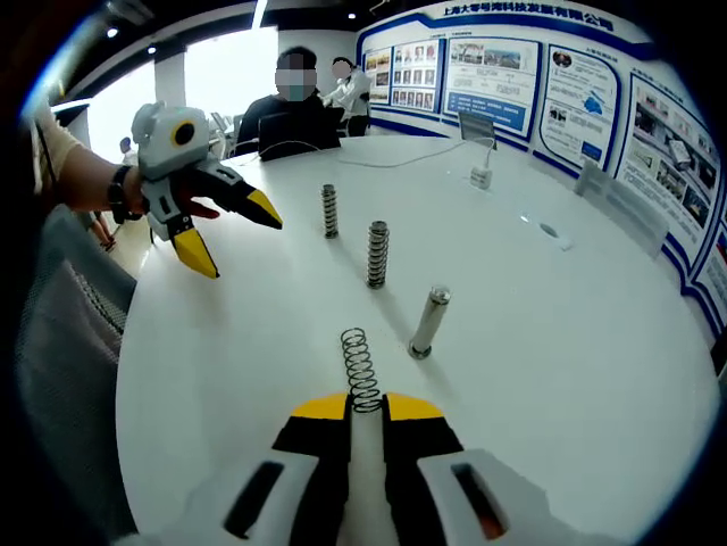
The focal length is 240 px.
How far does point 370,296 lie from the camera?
0.196 m

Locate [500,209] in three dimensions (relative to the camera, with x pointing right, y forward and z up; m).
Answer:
(0.223, 0.346, 0.120)

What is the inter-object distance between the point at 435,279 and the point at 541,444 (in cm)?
16.8

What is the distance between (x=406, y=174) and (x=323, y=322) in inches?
14.38

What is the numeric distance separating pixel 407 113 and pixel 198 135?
11.375ft

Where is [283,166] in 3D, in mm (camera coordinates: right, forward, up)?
(-189, 468, 256)

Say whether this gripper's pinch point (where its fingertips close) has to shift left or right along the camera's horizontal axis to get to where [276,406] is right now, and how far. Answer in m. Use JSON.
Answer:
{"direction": "left", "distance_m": 0.060}

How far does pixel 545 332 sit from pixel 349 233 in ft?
0.747

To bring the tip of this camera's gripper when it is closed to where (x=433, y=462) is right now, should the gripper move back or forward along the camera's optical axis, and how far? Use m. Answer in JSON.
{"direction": "back", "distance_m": 0.076}

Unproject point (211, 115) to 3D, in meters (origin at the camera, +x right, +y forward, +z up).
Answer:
(-1.511, 1.524, 1.605)

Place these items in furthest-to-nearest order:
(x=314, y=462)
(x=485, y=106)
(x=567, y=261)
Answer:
(x=485, y=106) > (x=567, y=261) > (x=314, y=462)

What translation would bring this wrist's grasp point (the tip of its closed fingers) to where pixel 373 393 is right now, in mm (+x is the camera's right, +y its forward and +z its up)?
(-1, 11, -7)

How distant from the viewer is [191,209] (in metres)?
0.225

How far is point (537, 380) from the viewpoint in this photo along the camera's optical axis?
0.137 m

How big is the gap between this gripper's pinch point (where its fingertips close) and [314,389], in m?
0.039

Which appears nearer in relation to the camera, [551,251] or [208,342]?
[208,342]

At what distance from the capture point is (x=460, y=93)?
73.04 inches

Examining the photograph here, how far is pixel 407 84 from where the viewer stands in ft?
8.009

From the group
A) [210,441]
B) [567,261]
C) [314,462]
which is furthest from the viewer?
[567,261]

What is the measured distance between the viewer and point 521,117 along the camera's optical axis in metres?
1.416

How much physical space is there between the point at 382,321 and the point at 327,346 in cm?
4.5

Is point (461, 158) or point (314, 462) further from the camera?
point (461, 158)

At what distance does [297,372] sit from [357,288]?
0.286 feet

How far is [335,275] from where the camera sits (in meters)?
0.213

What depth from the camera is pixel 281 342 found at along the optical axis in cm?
15.9

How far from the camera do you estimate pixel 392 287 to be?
204 mm

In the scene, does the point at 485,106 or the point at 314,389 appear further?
the point at 485,106
